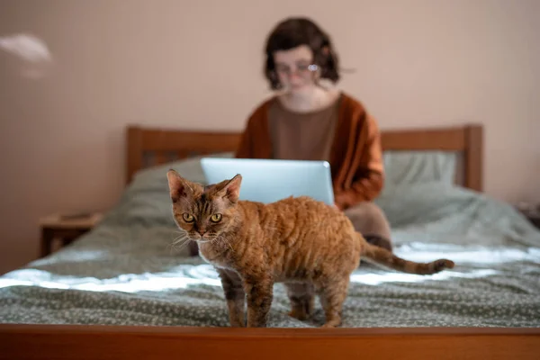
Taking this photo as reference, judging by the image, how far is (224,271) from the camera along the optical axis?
1.05 m

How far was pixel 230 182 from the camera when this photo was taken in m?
0.90

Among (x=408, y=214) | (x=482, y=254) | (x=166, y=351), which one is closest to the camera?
(x=166, y=351)

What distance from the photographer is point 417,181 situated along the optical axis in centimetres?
267

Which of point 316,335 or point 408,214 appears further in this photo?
point 408,214

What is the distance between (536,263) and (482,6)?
73.8 inches

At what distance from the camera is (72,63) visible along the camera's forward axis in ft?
9.61

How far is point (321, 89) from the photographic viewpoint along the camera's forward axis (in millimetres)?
1926

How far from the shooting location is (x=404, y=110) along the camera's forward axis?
3.03 m

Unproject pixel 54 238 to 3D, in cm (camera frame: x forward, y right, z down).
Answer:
(286, -127, 35)

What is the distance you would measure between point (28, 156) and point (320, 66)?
197 centimetres

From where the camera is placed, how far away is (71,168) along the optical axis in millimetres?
2965

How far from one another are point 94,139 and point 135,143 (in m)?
0.28

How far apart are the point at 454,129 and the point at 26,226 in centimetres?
267

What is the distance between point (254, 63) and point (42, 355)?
8.01 ft

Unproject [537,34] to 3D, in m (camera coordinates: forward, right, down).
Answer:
(2.99, 1.64, -0.89)

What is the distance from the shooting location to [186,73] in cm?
298

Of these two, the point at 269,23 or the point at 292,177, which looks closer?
the point at 292,177

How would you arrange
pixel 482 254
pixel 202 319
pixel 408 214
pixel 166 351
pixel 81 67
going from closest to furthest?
pixel 166 351
pixel 202 319
pixel 482 254
pixel 408 214
pixel 81 67

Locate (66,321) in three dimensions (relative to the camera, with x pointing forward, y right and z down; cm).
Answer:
(112, -47, 32)

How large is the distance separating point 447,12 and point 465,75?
1.31ft

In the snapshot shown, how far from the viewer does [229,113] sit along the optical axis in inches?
118

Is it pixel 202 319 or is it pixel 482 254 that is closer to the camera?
pixel 202 319
